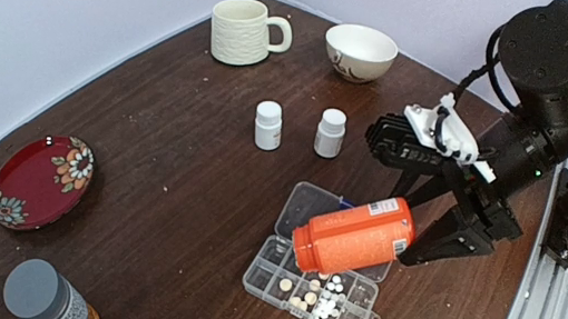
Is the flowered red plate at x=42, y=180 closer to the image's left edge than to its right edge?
yes
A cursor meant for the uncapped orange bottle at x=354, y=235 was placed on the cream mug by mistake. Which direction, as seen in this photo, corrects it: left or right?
right
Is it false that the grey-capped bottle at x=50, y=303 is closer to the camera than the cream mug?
no
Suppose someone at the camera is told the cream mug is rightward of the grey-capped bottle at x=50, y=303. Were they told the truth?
yes
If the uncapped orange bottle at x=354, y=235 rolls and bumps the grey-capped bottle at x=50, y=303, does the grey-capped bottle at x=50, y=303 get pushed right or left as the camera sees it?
left
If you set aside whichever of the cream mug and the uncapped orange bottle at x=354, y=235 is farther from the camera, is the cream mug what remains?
no
